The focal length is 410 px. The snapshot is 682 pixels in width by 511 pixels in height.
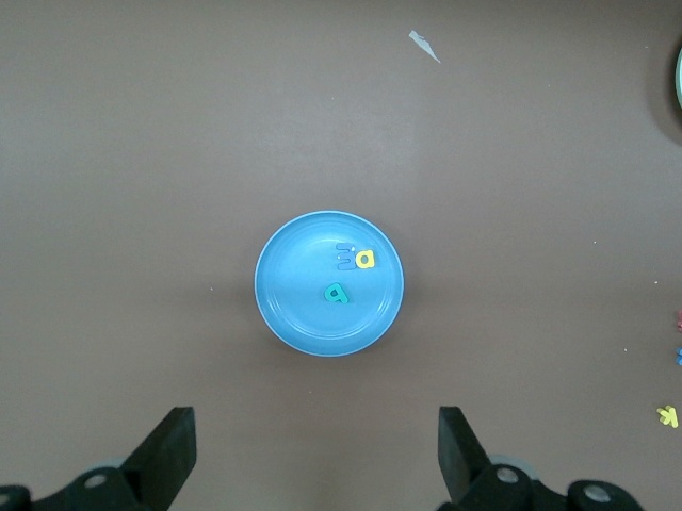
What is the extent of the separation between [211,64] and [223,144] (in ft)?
0.33

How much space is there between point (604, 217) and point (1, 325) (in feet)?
2.80

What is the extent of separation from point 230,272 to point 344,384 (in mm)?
228

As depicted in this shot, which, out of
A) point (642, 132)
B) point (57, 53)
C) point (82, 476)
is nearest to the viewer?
point (82, 476)

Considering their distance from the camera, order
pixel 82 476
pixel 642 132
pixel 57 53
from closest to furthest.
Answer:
1. pixel 82 476
2. pixel 57 53
3. pixel 642 132

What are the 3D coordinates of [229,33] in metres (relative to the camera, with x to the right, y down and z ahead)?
(-0.147, -0.291, 0.526)

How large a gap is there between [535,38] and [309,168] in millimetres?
343

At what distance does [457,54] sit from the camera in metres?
0.54

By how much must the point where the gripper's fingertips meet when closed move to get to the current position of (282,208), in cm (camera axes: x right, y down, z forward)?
(-7.2, -13.2, 39.3)

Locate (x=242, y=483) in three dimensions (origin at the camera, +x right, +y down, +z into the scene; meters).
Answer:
(-0.152, 0.334, 0.611)

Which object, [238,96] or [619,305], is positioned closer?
[238,96]

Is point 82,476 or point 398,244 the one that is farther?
point 398,244

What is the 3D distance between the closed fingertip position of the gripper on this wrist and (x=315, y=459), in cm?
50.2

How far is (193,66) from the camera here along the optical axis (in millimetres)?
530

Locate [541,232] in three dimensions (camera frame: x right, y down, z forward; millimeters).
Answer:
(275, -38, 573)

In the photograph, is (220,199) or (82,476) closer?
(82,476)

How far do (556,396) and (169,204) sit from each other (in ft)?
2.02

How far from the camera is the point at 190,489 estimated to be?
609 millimetres

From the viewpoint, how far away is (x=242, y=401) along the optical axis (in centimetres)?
59.3

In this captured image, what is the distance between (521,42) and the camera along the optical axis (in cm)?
53.8

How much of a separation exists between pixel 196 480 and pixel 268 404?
16.2 centimetres

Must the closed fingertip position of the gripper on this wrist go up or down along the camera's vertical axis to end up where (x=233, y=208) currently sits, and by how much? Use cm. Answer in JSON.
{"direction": "up", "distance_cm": 13.2}

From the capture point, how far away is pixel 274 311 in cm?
55.8

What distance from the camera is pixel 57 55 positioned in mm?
523

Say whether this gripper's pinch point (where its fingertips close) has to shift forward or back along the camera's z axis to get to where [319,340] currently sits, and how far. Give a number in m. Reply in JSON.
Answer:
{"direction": "forward", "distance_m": 0.403}

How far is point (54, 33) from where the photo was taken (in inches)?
20.45

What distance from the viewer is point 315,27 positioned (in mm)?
528
